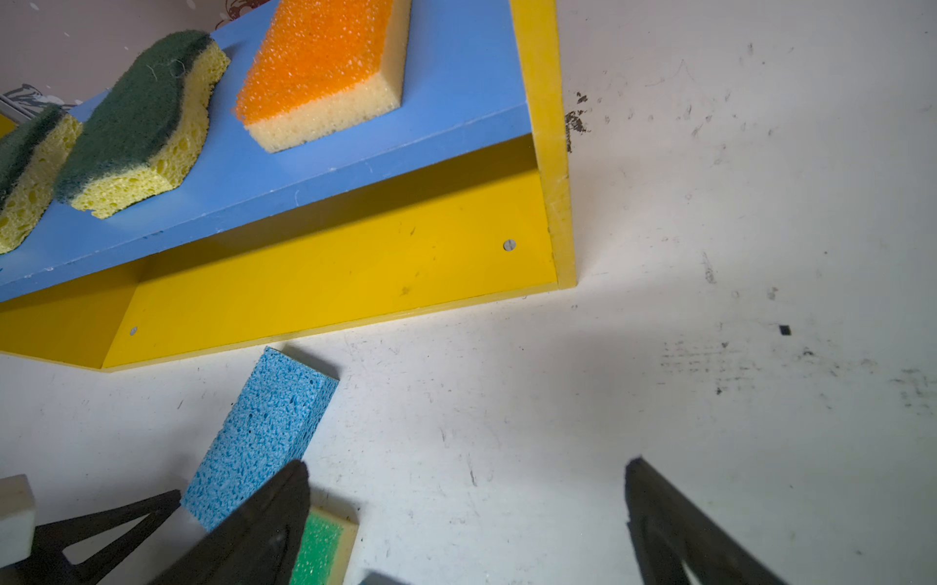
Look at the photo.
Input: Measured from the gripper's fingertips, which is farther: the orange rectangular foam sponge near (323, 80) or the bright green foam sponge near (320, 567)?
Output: bright green foam sponge
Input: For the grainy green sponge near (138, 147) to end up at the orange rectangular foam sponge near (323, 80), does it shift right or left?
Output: right
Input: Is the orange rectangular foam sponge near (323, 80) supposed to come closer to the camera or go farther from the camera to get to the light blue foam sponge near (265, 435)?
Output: farther
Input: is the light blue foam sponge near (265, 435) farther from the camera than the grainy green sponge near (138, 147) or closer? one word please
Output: farther
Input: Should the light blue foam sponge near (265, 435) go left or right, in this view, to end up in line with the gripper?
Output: right
